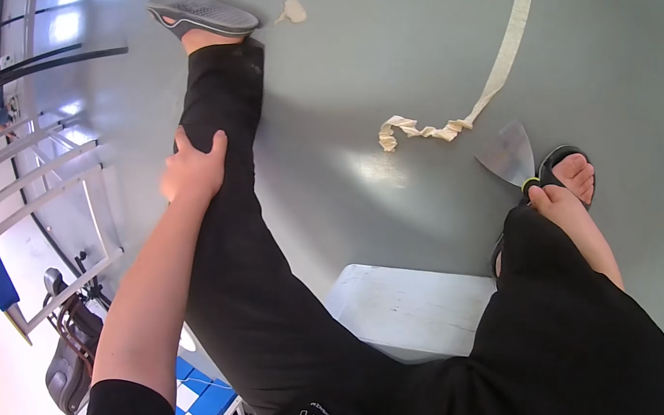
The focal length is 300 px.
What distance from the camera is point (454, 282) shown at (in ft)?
1.743

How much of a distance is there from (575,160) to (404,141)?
11.14 inches

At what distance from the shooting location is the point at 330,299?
21.59 inches

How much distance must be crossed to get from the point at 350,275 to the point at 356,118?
313mm

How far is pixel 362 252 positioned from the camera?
592 millimetres

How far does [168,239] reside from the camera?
1.042ft

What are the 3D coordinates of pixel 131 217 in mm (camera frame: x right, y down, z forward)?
(-865, 22, 1079)

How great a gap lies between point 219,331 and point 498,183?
1.621ft

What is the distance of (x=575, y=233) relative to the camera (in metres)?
0.236

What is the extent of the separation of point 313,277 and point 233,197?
30.1 cm

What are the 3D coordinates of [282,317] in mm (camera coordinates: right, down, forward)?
(-71, 157, 404)

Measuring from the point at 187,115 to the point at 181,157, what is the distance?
0.096 metres

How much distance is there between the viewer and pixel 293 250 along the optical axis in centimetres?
64.9

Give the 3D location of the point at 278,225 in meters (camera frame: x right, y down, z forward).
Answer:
(-0.116, 0.039, 0.633)

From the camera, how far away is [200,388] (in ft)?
4.661

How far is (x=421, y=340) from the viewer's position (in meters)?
0.429

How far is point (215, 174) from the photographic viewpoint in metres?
0.428

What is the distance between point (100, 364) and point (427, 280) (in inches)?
21.30
